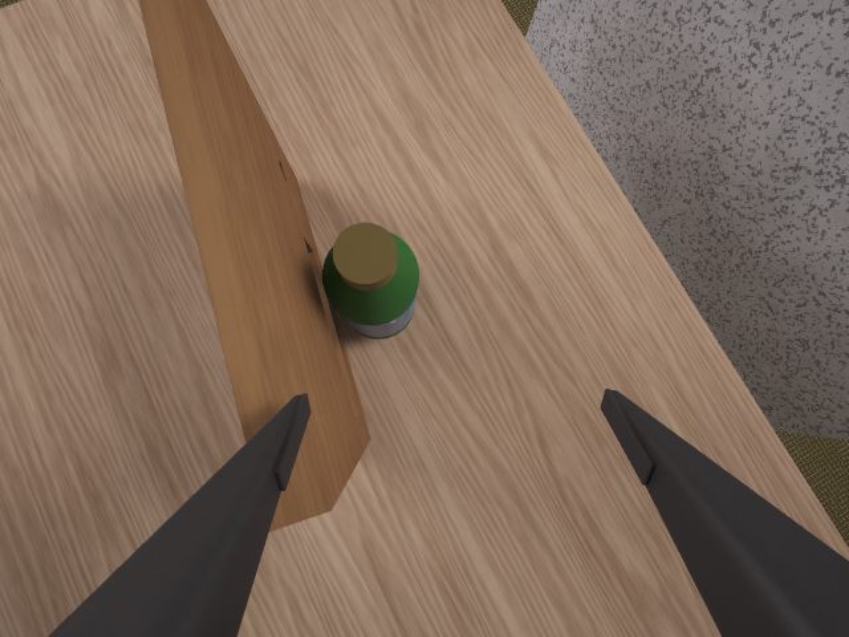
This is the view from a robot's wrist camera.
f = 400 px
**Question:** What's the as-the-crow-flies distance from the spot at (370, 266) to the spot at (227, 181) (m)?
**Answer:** 0.07

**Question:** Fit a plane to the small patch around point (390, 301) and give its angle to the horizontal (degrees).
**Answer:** 60

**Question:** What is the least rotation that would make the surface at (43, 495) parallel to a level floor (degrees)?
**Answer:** 0

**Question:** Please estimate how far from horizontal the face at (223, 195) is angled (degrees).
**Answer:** 0

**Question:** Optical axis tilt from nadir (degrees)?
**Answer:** 10

